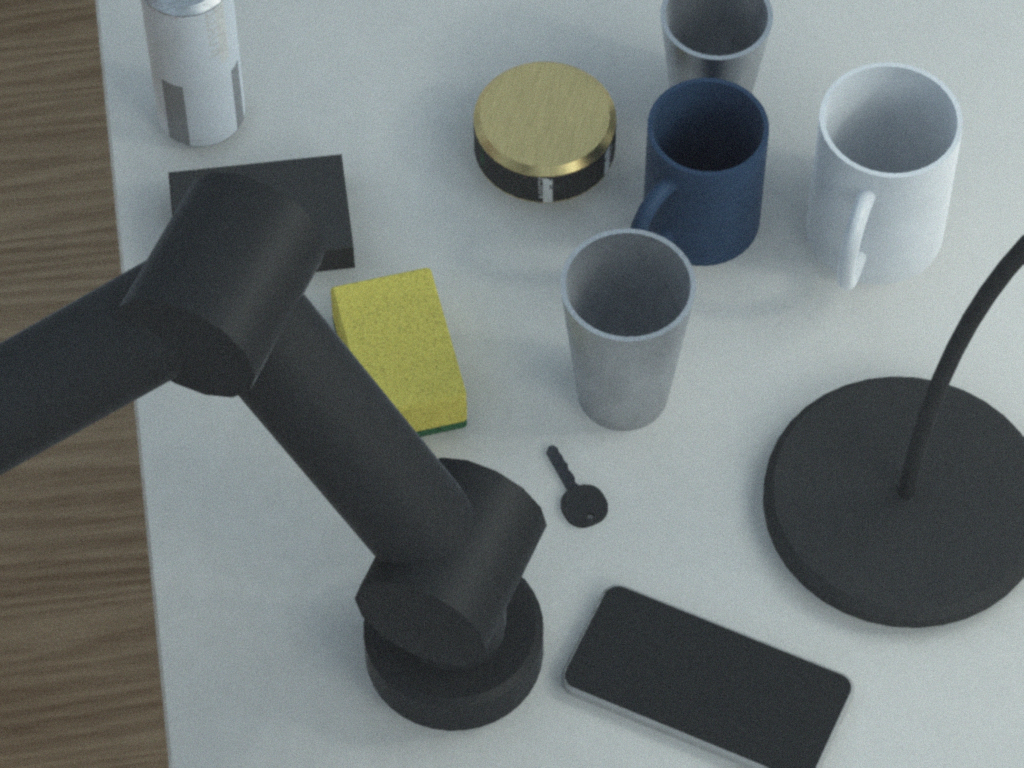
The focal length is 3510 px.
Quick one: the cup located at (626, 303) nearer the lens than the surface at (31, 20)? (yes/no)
Yes
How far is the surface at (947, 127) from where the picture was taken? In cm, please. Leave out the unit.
202
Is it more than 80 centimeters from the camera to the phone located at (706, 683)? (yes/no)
Yes
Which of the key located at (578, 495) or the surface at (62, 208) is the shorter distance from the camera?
key located at (578, 495)
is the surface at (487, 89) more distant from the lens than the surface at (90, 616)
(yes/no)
No
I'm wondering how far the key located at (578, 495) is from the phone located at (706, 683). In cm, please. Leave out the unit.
14
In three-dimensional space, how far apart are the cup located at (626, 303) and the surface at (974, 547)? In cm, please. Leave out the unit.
24
